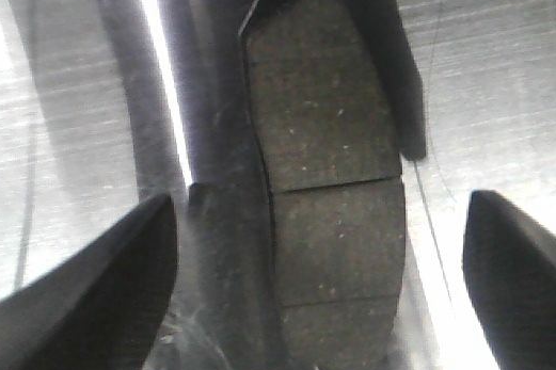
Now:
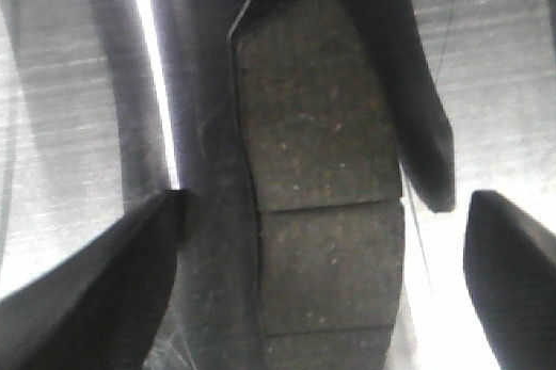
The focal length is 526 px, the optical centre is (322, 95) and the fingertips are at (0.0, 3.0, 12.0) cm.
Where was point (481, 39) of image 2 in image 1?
[469, 30]
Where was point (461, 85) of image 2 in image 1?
[453, 72]
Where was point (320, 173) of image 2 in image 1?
[325, 155]
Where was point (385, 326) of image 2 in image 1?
[392, 295]
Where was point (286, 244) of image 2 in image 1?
[297, 221]
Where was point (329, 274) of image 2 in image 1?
[337, 248]
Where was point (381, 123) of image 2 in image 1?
[379, 107]
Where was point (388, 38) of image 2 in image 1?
[383, 31]
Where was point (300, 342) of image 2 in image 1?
[313, 312]
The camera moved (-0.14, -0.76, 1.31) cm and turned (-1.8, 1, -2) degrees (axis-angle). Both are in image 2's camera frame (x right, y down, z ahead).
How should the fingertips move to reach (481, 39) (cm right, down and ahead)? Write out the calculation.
In image 1: (469, 30)
Lens distortion: small
With the camera's turn undone = (469, 30) rotated by (1.8, -1, 2) degrees = (462, 19)
Disparity in y = 19 - 39 = -20 px
Pixels from centre = 19 - 95 = -76 px
Depth = (focal length · move down - pixels from centre · move ahead) / disparity = (526 · (-0.76) - (-76) · 1.31) / (-20) = (-399.76 - (-99.56)) / (-20) = -300.2 / (-20) = 15.0 cm
Right of the camera = (x - centre x) · depth / focal length = (481 - 322) · 15.0 / 526 = 4.5 cm
Down from the camera = (y - centre y) · depth / focal length = (39 - 95) · 15.0 / 526 = -1.6 cm
Offset = (right, down, depth) - fingertips = (4.5, -1.6, 15.0) - (0.0, 3.0, 12.0) = (4.5, -4.6, 3.0) cm
Between the fingers? no
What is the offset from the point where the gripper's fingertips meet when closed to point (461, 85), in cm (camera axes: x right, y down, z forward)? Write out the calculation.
In image 1: (453, 72)
Lens distortion: small
With the camera's turn undone = (453, 72) rotated by (1.8, -1, 2) degrees = (445, 60)
Disparity in y = 60 - 85 = -25 px
Pixels from centre = 60 - 95 = -35 px
Depth = (focal length · move down - pixels from centre · move ahead) / disparity = (526 · (-0.76) - (-35) · 1.31) / (-25) = (-399.76 - (-45.85)) / (-25) = -353.91 / (-25) = 14.2 cm
Right of the camera = (x - centre x) · depth / focal length = (461 - 322) · 14.2 / 526 = 3.8 cm
Down from the camera = (y - centre y) · depth / focal length = (85 - 95) · 14.2 / 526 = -0.3 cm
Offset = (right, down, depth) - fingertips = (3.8, -0.3, 14.2) - (0.0, 3.0, 12.0) = (3.8, -3.3, 2.2) cm
Between the fingers? no
